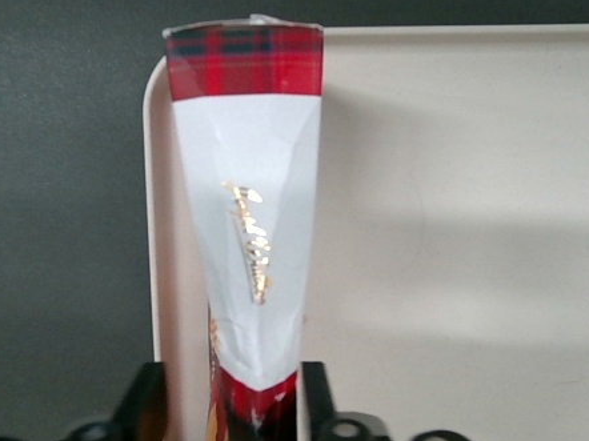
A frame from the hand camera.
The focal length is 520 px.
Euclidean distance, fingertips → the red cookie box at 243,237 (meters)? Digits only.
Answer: 0.059
